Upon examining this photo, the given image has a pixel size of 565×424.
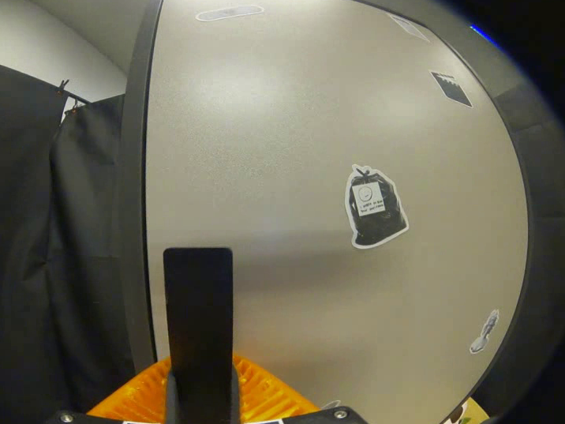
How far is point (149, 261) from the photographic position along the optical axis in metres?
0.126

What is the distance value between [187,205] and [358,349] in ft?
0.501

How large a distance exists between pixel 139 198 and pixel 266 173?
0.075 metres

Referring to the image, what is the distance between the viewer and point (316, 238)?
14.2 centimetres

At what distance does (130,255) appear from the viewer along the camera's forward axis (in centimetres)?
12.4

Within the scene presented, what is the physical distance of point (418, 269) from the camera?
0.499ft

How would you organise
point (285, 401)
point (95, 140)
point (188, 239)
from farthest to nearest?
point (95, 140) > point (188, 239) > point (285, 401)

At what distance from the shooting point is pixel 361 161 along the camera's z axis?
15.1cm

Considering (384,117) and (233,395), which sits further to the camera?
(384,117)

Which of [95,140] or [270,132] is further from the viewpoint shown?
[95,140]

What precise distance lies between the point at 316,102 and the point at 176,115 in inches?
3.49

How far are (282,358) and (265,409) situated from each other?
0.063 m

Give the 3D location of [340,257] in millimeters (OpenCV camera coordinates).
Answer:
(35, 28, 144)

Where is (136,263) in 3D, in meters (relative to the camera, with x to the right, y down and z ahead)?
(-0.082, 0.033, 0.124)

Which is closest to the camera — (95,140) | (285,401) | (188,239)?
(285,401)

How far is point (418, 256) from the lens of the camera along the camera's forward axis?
15.3 cm

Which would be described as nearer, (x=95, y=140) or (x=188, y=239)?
(x=188, y=239)

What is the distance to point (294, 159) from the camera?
14.4 centimetres

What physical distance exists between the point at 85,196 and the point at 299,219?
0.721 m

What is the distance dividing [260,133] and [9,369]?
3.263 feet

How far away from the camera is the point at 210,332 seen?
95 mm

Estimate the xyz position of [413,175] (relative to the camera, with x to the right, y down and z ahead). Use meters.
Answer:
(0.092, -0.030, 0.156)

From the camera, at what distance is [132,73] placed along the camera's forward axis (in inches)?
5.37
